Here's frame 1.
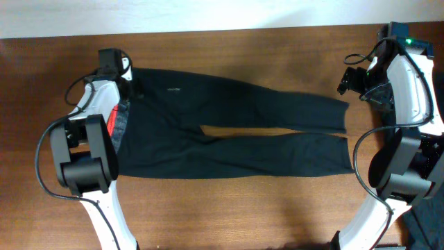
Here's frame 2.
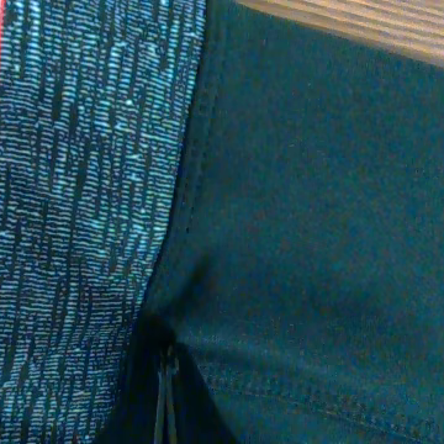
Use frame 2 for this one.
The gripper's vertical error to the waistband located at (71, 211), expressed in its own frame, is 3.2 centimetres up.
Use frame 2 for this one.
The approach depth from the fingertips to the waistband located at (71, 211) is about 1.7 centimetres.
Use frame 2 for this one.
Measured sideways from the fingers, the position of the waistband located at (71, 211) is 2.3 centimetres left.
